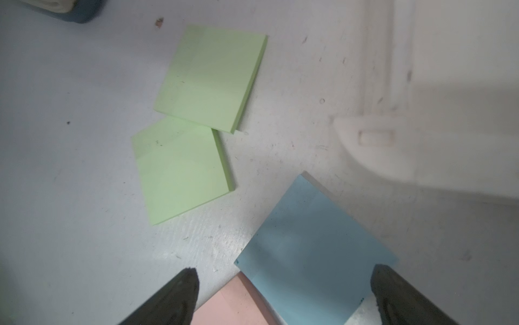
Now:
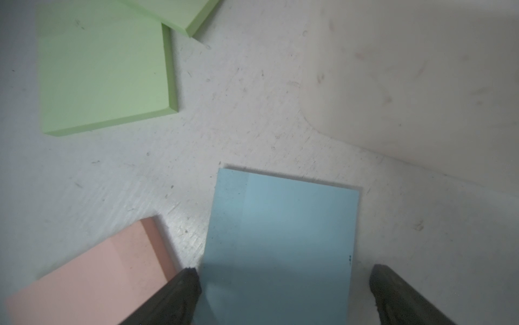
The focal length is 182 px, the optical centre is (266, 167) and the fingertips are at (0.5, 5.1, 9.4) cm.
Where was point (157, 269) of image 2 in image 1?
[257, 311]
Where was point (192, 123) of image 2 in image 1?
[246, 197]
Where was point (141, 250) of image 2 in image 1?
[242, 298]
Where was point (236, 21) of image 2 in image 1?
[263, 107]
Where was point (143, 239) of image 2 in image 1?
[242, 290]
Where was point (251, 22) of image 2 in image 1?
[275, 104]
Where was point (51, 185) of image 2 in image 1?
[161, 259]
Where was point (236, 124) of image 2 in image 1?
[280, 191]
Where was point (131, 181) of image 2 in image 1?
[212, 248]
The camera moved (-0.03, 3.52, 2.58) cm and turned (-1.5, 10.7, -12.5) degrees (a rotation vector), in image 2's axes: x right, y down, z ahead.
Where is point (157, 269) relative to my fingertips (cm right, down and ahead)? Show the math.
Same point in image 1: (257, 311)
Lens distortion: small, but non-square pixels can throw off triangulation
Estimated depth ≈ 9.5 cm
Right of the camera ≈ -5.7 cm
Down from the camera ≈ 5.0 cm
Offset = (right, down, depth) − fingertips = (-5.7, 5.0, 9.5) − (0.5, 5.1, 9.4) = (-6.2, -0.1, 0.1) cm
Would the fingertips close on that exact spot? no
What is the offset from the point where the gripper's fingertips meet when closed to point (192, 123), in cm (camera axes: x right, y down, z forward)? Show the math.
Same point in image 1: (246, 197)
Lens distortion: small, but non-square pixels can throw off triangulation
Estimated depth ≈ 10.7 cm
Right of the camera ≈ -4.3 cm
Down from the camera ≈ -2.4 cm
Offset = (right, down, depth) − fingertips = (-4.3, -2.4, 10.7) − (0.5, 5.1, 9.4) = (-4.8, -7.5, 1.3) cm
Would the fingertips close on that exact spot? no
